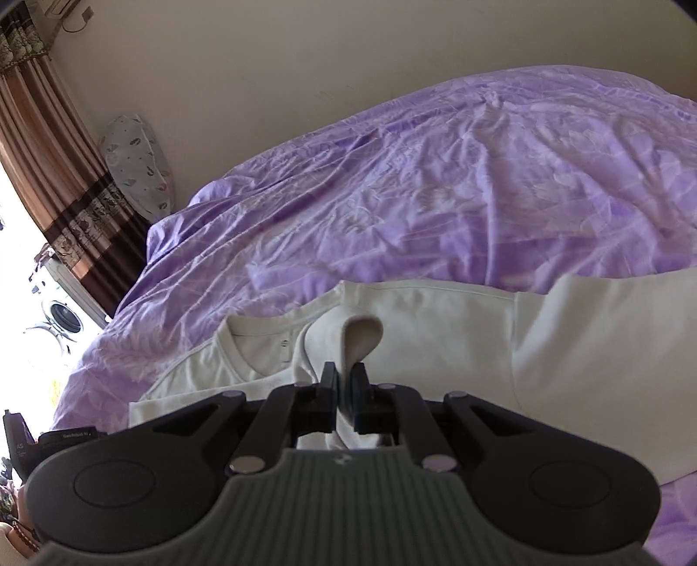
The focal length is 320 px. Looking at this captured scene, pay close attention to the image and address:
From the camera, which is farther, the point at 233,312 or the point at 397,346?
the point at 233,312

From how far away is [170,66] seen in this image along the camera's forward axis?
128.3 cm

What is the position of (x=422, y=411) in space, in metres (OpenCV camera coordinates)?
(0.020, 0.031, 0.080)

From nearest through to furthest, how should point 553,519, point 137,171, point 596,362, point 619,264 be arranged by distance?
point 553,519, point 596,362, point 619,264, point 137,171

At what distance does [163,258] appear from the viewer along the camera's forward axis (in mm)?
650

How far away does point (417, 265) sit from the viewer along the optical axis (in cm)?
35.7

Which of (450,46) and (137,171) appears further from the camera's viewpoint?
(137,171)

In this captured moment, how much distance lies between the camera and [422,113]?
0.693 m

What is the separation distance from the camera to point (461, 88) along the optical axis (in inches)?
27.37

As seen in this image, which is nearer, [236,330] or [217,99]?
[236,330]

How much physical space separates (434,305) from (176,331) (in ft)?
1.271

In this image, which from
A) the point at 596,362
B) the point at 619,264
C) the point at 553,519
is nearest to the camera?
the point at 553,519

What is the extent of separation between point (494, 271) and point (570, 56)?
1.803 metres

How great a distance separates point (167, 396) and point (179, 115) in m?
1.758

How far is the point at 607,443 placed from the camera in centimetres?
15.2

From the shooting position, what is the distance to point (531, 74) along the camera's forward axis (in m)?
0.591

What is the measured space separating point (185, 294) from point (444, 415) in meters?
0.532

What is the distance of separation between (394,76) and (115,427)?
1.725m

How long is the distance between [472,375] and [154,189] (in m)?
2.011

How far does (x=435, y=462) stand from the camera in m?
0.057

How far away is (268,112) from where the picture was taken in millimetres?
1528

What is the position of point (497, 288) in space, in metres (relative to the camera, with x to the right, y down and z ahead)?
(0.147, -0.005, 0.293)

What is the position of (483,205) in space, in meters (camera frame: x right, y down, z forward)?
(0.170, -0.108, 0.371)
